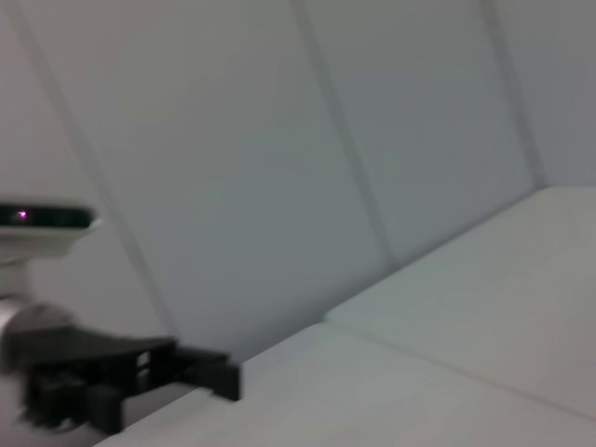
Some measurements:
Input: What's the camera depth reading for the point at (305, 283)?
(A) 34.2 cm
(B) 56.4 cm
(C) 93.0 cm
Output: (C)
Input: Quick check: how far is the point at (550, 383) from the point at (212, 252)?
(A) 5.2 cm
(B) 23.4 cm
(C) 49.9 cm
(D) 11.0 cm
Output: (C)
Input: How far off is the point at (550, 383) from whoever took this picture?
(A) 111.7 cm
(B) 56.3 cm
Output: (B)
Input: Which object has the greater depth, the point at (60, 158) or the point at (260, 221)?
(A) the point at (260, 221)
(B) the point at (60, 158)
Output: (A)
